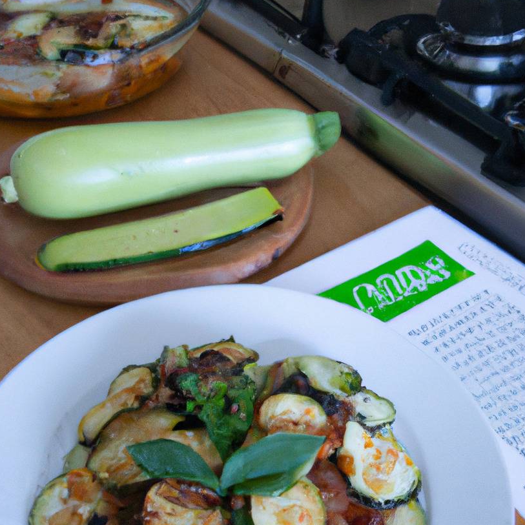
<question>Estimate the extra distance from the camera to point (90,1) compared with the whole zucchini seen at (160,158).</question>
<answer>4.6 inches.</answer>
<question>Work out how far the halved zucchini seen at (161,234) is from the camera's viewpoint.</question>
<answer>22.6 inches.</answer>
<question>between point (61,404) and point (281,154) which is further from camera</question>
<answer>Point (281,154).</answer>
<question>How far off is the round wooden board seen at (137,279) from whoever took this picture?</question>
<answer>22.3 inches.</answer>
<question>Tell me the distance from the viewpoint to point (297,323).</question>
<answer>20.6 inches.</answer>
